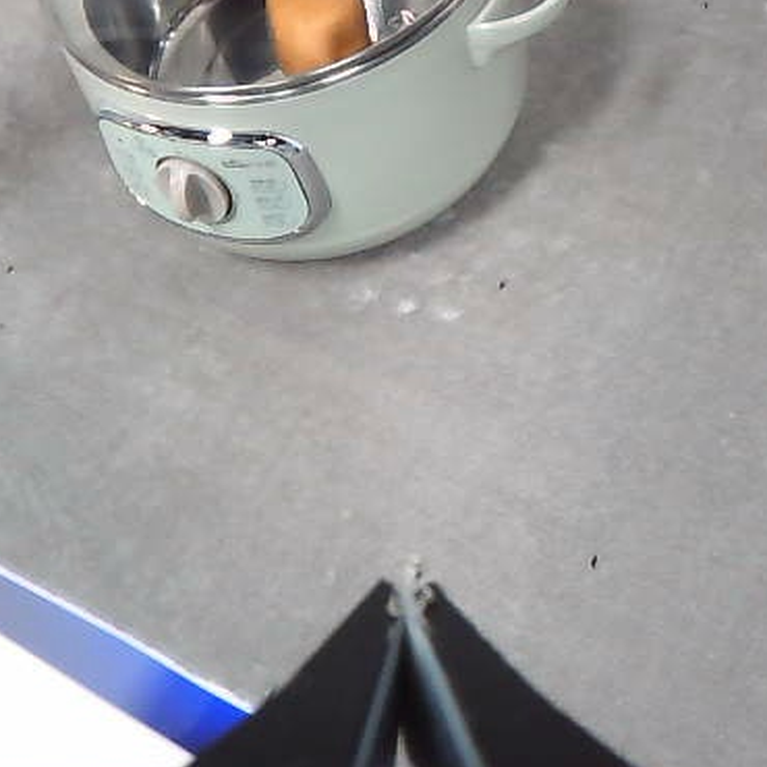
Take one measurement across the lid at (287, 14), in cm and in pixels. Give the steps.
True size ≈ 19.4 cm
Edge pixels: (50, 14), (446, 14)
Size in the image = 446 - 50 = 396 px
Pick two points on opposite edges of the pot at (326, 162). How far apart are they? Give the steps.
True size ≈ 22.5 cm
Edge pixels: (83, 93), (523, 93)
Size in the image = 523 - 83 = 440 px
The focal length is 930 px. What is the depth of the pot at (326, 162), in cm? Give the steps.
Distance = focal length · true size / size in the image = 930 · 22.5 / 440 = 47.6 cm
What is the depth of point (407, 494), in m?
0.46
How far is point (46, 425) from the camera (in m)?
0.51
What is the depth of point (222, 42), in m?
0.55
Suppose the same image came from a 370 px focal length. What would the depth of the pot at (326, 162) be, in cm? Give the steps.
Distance = focal length · true size / size in the image = 370 · 22.5 / 440 = 18.9 cm
